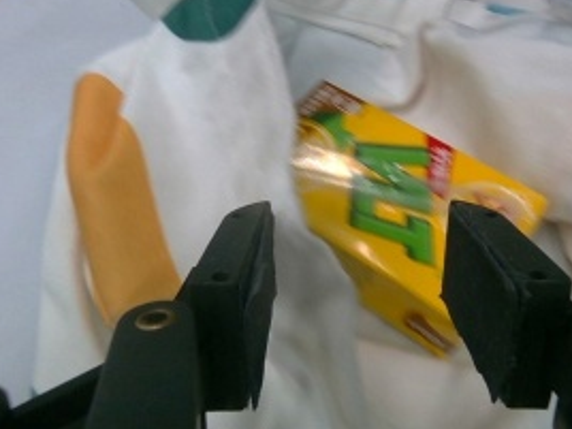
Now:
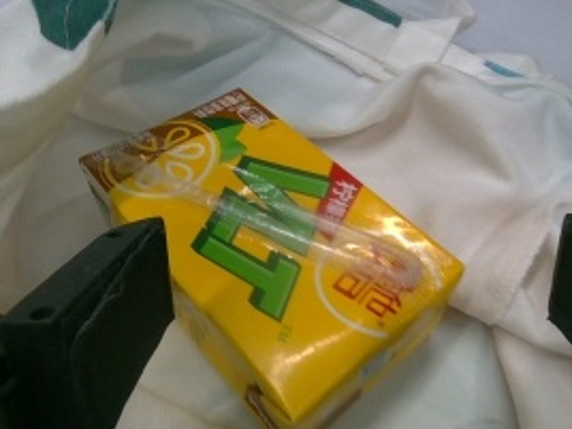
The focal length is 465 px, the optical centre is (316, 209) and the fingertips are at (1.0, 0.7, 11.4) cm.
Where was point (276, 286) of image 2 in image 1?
[418, 241]
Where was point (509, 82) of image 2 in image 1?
[503, 21]
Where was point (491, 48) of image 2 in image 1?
out of view
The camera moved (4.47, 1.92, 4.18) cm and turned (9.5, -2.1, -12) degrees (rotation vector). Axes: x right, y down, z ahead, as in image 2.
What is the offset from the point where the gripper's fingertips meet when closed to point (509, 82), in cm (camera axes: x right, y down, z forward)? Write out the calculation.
Match in image 1: (503, 21)
Lens distortion: small
With the camera's turn undone = (503, 21) rotated by (-9.5, 2.1, 12) degrees = (541, 146)
Shift in y = 146 − 82 = 64 px
Pixels from centre = 146 − 209 = -63 px
Depth = (focal length × move down − pixels from centre × move ahead) / shift = (465 × 1.92 − (-63) × 4.18) / 64 = (892.8 − (-263.34)) / 64 = 1156.14 / 64 = 18.1 cm
Right of the camera = (x − centre x) × depth / focal length = (509 − 316) × 18.1 / 465 = 7.5 cm
Down from the camera = (y − centre y) × depth / focal length = (82 − 209) × 18.1 / 465 = -4.9 cm
Offset = (right, down, depth) − fingertips = (7.5, -4.9, 18.1) − (1.0, 0.7, 11.4) = (6.5, -5.6, 6.7) cm
Between the fingers? no
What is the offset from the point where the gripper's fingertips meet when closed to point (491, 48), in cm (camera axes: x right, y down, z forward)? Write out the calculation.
Match in image 1: out of view, so can't triangulate
Depth by eye ≈ 29.6 cm
Right of the camera ≈ 11.3 cm
Down from the camera ≈ -10.4 cm
Offset = (right, down, depth) − fingertips = (11.3, -10.4, 29.6) − (1.0, 0.7, 11.4) = (10.3, -11.1, 18.2) cm
Between the fingers? no
